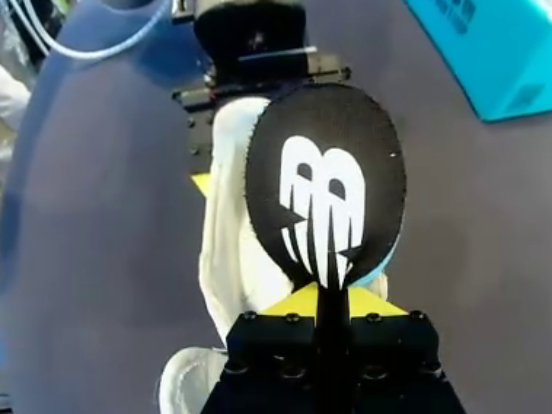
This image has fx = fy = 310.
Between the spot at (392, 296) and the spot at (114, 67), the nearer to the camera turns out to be the spot at (392, 296).
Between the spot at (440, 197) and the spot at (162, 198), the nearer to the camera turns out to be the spot at (440, 197).
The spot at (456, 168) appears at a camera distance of 24.4 centimetres.
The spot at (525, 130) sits 24.3 centimetres from the camera.
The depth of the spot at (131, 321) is 24.5 centimetres.
